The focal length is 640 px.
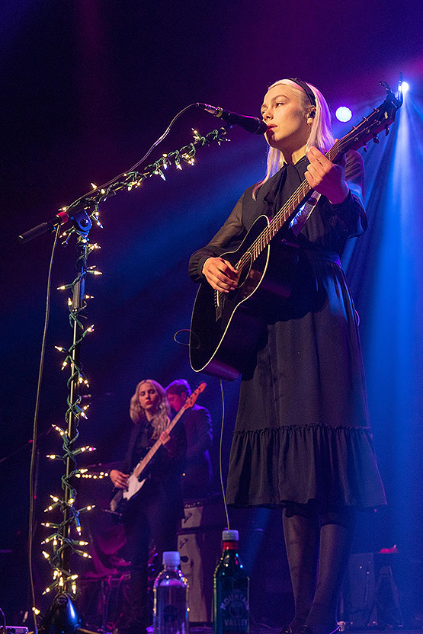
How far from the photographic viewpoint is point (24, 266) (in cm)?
654

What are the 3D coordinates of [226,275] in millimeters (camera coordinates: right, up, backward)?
(56, 151, -2349)

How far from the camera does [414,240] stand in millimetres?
6508

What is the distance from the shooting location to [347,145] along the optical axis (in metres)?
2.17

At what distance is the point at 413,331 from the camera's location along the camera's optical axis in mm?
6506

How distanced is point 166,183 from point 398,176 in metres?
2.36

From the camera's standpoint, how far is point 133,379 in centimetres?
778

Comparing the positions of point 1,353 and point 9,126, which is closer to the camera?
point 9,126

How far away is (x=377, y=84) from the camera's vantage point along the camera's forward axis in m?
5.67

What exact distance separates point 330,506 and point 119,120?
454cm

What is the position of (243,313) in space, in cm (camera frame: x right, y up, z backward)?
(11, 1, -225)

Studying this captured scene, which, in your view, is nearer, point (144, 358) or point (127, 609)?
point (127, 609)

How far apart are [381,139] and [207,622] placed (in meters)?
4.84

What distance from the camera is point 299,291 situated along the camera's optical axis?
224 cm

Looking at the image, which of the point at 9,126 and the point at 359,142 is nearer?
the point at 359,142

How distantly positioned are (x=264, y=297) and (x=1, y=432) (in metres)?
5.30

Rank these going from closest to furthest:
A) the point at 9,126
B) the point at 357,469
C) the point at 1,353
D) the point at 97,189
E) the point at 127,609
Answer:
the point at 357,469, the point at 97,189, the point at 127,609, the point at 9,126, the point at 1,353

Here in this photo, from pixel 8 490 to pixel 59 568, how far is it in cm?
481

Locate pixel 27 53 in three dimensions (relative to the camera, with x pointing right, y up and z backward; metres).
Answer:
(-1.41, 2.03, -5.03)

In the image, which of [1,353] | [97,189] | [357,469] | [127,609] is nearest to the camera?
[357,469]

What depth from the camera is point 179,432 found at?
4.99 m

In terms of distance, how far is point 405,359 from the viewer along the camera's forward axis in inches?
256

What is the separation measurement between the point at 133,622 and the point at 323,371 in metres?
2.82
